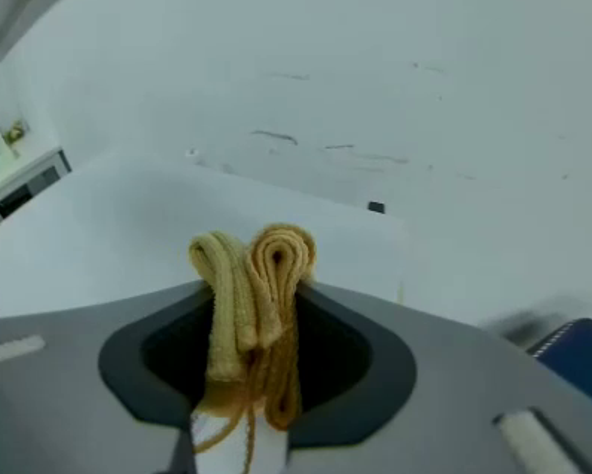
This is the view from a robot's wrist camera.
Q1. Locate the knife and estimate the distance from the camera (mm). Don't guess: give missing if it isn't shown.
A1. missing

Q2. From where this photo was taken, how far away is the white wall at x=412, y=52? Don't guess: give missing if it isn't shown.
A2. 190 mm

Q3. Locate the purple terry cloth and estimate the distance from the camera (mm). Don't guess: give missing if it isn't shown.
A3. missing

